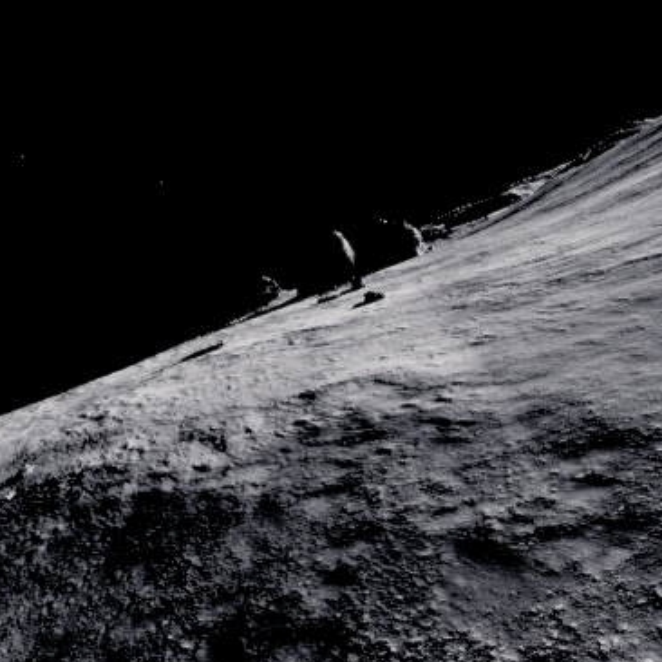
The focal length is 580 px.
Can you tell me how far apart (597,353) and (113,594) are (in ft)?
37.6

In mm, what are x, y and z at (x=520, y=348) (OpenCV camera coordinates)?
(5042, 531, 15282)

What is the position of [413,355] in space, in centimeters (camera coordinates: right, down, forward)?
(271, 90, 1886)

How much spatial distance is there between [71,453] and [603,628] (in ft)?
67.8

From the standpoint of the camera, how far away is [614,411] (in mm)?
9631

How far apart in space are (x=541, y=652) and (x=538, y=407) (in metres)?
6.29

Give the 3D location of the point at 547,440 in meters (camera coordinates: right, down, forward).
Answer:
(3.80, 1.95, 9.81)

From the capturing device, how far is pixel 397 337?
22.5 m

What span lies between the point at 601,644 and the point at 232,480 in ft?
34.6

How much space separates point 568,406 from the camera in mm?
10649

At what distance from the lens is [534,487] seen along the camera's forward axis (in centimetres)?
852

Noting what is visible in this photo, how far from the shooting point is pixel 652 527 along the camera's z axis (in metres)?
6.54

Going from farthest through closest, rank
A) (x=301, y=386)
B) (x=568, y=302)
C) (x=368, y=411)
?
(x=301, y=386) > (x=568, y=302) > (x=368, y=411)

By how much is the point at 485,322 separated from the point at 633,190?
32145mm

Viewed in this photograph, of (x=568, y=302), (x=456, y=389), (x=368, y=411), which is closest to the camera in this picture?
(x=456, y=389)

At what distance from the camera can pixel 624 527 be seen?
22.2 ft

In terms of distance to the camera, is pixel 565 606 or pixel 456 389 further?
pixel 456 389

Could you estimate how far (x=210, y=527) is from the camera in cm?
1243

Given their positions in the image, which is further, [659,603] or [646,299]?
[646,299]

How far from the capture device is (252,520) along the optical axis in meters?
11.9

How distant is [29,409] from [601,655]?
4422 cm

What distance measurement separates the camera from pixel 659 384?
9.82 m

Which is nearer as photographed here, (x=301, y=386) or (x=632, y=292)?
(x=632, y=292)
